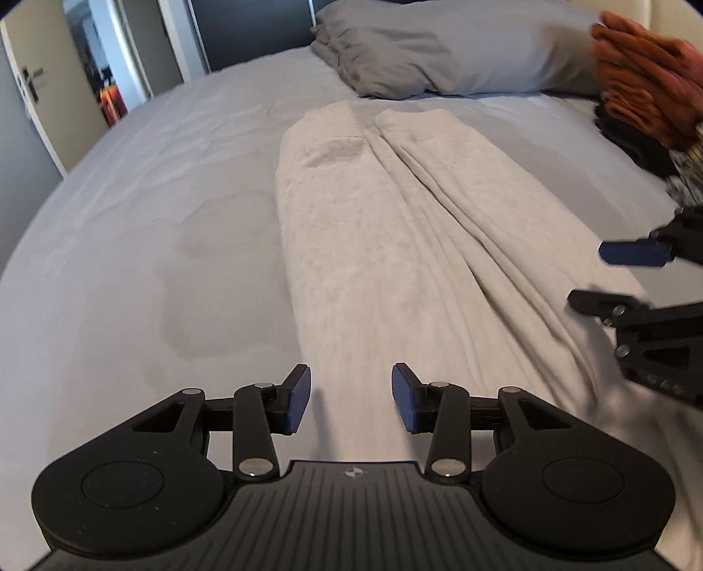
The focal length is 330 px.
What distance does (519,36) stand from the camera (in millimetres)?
452

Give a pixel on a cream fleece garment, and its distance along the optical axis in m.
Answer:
(387, 246), 0.226 m

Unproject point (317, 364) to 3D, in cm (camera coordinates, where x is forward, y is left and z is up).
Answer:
(17.7, 2.1, -3.9)

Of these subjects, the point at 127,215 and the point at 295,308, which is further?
the point at 127,215

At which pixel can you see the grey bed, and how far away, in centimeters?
(175, 210), 37.1 centimeters

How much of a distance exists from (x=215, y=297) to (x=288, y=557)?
10.26 inches

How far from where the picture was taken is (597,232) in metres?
0.271

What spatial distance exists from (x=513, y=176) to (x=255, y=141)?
386 millimetres

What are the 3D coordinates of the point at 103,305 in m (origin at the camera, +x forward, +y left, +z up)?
(0.283, 0.278, -0.013)

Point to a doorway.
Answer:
[109,66]

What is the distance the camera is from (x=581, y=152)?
37.2 centimetres

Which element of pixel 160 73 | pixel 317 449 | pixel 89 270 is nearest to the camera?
pixel 317 449

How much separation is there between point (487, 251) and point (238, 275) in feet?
0.693

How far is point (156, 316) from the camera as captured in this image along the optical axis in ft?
0.867

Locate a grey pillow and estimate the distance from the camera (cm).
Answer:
[461, 48], 47.8 cm

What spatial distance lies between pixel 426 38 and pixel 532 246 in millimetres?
562

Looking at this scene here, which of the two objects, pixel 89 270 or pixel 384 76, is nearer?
pixel 89 270

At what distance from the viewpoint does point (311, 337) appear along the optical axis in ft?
0.631

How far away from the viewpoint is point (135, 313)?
270 mm

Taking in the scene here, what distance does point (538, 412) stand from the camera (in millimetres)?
80

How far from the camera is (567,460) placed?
0.176 feet
